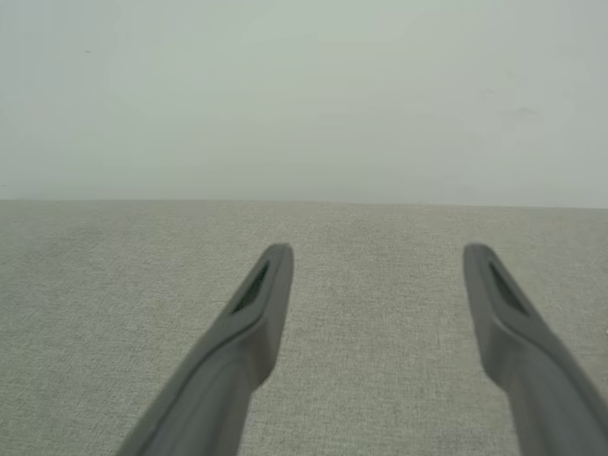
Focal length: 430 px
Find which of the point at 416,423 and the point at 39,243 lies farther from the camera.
point at 39,243
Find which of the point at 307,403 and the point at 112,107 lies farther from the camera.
point at 112,107
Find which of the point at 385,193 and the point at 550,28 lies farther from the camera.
point at 385,193
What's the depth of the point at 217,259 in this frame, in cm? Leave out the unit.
42.6
